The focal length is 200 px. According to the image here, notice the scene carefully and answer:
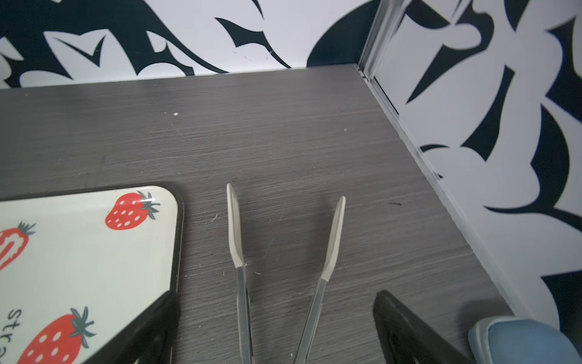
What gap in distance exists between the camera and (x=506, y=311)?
232mm

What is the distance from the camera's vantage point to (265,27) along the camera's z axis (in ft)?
1.351

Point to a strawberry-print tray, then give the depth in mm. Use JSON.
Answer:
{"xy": [79, 267], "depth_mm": 233}

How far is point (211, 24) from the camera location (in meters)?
0.395

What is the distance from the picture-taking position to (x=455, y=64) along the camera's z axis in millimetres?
325

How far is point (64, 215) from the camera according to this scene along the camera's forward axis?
262 millimetres

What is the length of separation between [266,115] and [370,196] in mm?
224

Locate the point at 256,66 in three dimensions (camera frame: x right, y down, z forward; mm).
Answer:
(-48, -254, 470)

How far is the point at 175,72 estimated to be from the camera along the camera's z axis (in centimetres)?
45.2

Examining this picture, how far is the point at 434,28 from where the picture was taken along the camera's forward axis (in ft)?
1.142

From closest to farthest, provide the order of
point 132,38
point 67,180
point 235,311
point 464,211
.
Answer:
1. point 235,311
2. point 67,180
3. point 464,211
4. point 132,38

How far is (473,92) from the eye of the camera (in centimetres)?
30.6

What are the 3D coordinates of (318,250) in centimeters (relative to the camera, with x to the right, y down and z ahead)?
(5.2, 7.8, 25.8)

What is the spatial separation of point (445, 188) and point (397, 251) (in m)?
0.193

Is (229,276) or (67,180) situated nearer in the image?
(229,276)

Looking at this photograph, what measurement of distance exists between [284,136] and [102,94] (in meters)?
0.355

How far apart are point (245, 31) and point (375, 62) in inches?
11.85

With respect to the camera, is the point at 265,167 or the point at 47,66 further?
the point at 47,66
